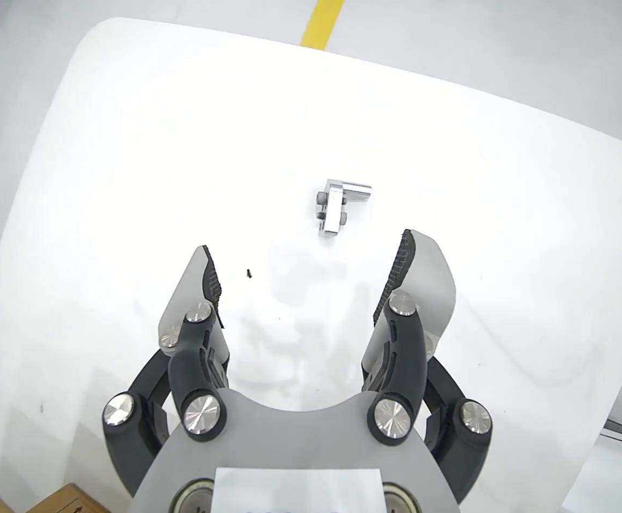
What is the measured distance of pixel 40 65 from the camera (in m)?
1.127

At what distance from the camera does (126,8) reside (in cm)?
105.5

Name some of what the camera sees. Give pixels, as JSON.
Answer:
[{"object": "small metal bracket", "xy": [336, 207]}]

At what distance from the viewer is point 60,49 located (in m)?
1.108

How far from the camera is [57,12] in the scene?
112.2cm
